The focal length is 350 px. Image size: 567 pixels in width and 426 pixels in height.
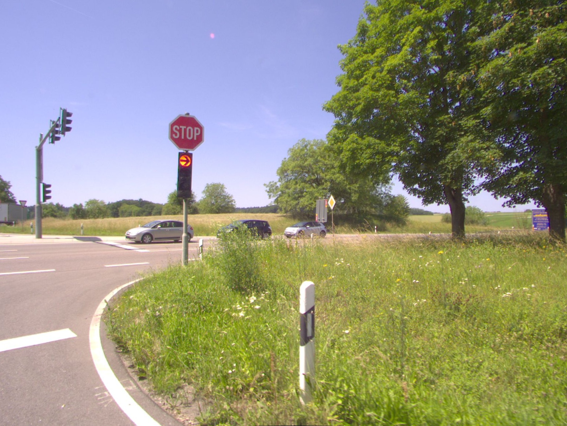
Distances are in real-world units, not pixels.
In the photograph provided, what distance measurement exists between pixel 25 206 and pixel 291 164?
32.5m

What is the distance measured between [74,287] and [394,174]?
11.6m

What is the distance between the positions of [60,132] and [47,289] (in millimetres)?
12047

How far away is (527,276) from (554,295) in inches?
60.0

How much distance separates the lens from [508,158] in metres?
11.1

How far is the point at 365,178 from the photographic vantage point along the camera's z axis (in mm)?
17107

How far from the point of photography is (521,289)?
5.71 m

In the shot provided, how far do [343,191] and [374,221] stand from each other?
28.1 feet

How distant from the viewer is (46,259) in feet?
44.4

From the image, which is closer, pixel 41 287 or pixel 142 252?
pixel 41 287

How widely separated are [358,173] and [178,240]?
568 inches

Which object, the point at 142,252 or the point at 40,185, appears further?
the point at 40,185

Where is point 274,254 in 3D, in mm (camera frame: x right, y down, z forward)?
(-211, 996, 8664)

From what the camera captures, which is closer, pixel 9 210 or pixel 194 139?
pixel 194 139

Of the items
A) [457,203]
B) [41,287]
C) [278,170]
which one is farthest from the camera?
[278,170]

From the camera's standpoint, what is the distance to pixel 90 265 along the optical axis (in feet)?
40.3

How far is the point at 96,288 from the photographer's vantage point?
8.18m

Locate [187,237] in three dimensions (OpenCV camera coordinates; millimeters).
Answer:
(-6430, 1591, 23645)

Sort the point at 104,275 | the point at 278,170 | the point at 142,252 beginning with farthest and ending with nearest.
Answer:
the point at 278,170 > the point at 142,252 > the point at 104,275

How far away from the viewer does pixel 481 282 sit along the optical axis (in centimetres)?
655

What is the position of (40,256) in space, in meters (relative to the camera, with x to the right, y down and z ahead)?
(-9.85, 1.69, 14.38)

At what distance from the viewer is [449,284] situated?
609cm

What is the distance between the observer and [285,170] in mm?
52847
